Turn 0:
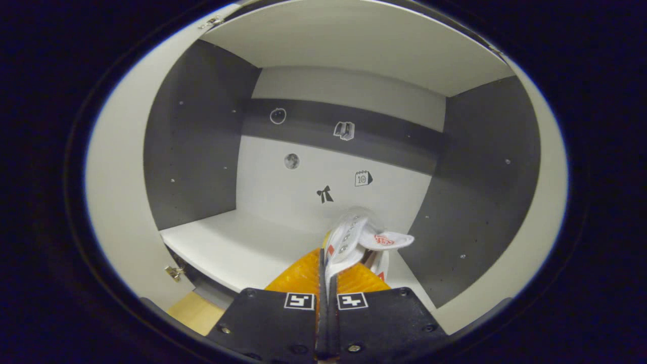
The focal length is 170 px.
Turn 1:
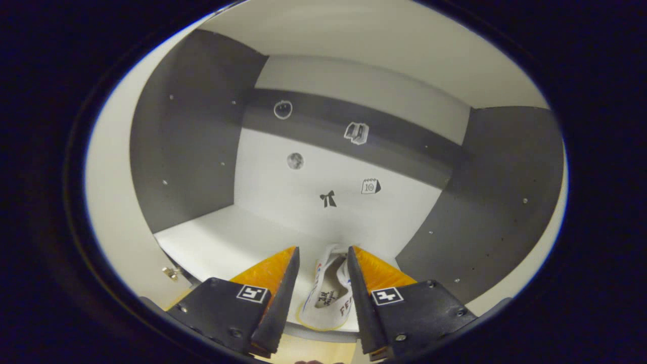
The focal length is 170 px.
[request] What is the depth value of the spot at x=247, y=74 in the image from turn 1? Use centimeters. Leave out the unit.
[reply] 24.2
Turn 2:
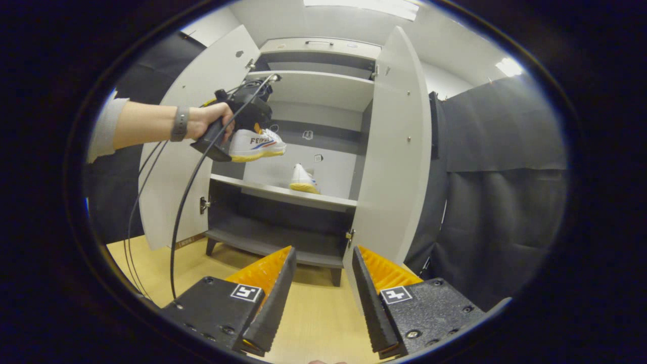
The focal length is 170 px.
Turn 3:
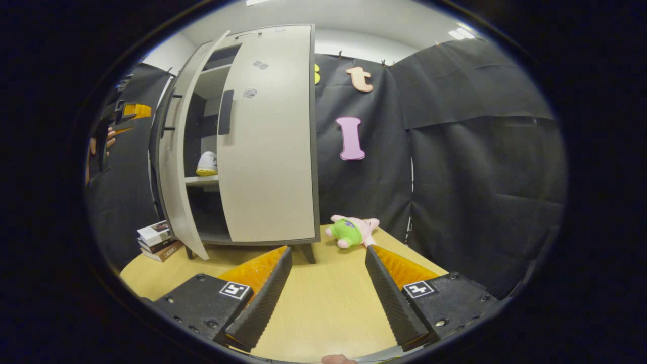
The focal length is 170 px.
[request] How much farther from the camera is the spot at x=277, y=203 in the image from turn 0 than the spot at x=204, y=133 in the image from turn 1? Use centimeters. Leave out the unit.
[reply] 17.9
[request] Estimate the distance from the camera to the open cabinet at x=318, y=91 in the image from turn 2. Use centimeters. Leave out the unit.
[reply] 54.2
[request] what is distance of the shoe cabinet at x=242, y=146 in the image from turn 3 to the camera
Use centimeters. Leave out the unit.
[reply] 35.7
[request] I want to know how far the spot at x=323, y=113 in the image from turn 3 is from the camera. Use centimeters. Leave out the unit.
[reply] 88.3
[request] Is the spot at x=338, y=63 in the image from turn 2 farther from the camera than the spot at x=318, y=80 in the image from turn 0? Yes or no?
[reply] yes
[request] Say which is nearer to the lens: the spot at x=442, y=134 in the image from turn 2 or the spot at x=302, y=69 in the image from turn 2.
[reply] spot at x=302, y=69 in the image from turn 2
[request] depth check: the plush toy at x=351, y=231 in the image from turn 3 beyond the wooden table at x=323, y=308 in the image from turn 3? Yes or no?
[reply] yes
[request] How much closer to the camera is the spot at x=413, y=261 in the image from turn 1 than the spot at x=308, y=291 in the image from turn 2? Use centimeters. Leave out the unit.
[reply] 10.4
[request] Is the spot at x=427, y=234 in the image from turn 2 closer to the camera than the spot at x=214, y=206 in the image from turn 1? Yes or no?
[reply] no
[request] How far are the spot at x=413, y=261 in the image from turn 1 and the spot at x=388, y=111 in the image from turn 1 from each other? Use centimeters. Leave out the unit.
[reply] 35.8
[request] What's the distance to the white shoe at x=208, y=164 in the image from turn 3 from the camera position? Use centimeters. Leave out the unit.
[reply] 36.4
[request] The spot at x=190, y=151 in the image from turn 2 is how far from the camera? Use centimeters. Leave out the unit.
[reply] 30.7
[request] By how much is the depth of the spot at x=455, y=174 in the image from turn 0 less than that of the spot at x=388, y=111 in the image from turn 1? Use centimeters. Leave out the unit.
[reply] 4.2
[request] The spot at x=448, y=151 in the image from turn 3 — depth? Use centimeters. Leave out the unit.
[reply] 73.1
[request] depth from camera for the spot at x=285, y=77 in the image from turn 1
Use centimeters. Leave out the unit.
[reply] 27.3
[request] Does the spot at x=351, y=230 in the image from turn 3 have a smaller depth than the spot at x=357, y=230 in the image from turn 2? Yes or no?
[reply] no
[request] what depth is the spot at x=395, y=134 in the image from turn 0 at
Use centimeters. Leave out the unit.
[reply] 30.8
